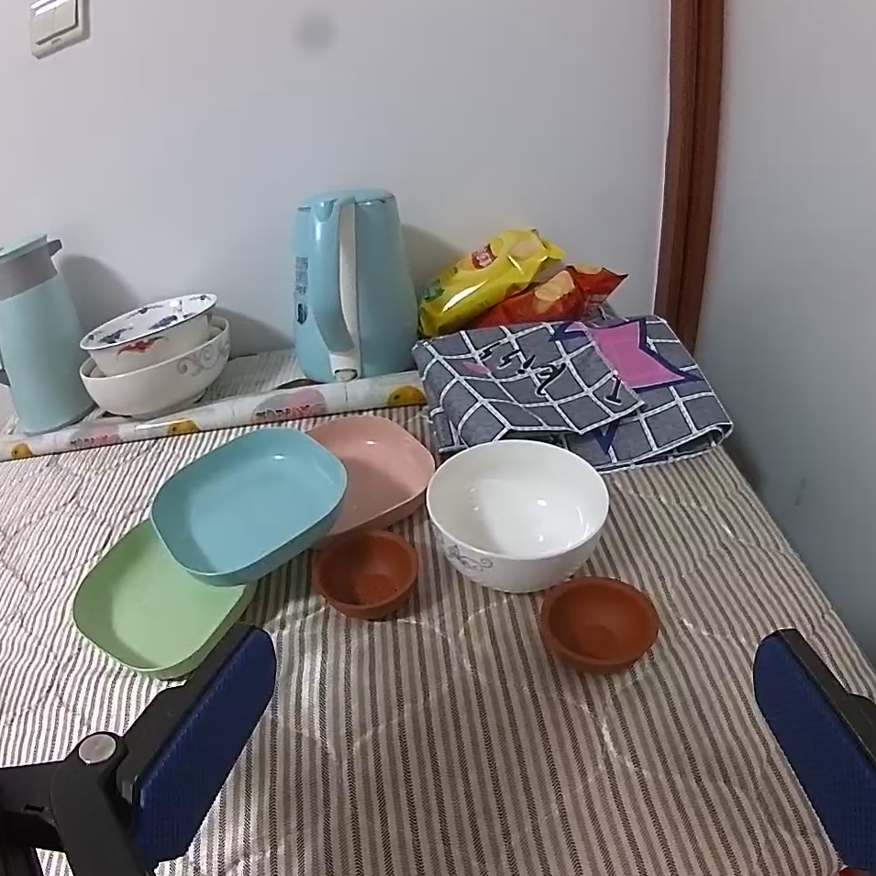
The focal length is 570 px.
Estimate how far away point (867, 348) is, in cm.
43.7
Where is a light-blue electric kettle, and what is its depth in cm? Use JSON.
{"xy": [353, 283], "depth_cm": 52.8}
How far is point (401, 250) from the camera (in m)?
0.56
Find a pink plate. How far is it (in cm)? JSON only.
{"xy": [389, 470], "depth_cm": 48.6}
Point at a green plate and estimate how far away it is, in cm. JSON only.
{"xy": [138, 606], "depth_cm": 34.8}
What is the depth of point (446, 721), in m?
0.30
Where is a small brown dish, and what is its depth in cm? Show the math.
Pixel: (597, 623)
Endpoints: (541, 625), (659, 625)
Apparent size = 659 - 541 = 118 px
Real size: about 7.2 cm
Depth = focal length * real size / apparent size = 570 * 7.2 / 118 = 34.8 cm
